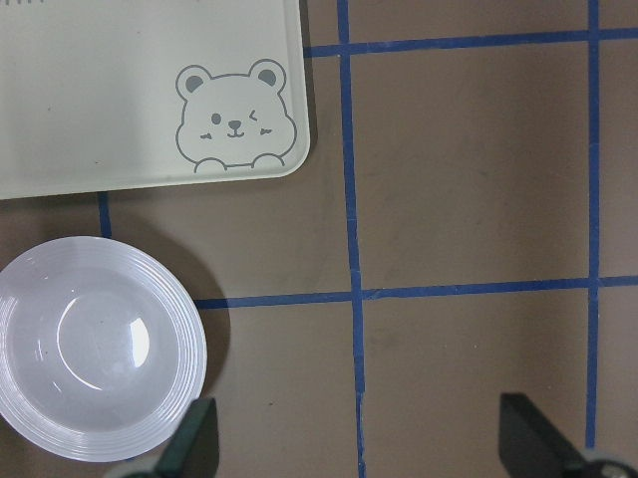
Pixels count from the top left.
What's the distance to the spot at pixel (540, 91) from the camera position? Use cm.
Around 44.1 centimetres.
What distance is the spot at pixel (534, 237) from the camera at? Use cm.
That's 45.9 centimetres.
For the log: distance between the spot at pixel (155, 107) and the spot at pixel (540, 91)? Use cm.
It's about 36.9 centimetres.
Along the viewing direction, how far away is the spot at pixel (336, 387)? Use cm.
Approximately 48.1 centimetres.
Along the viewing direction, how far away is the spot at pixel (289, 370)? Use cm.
Around 47.9 centimetres.
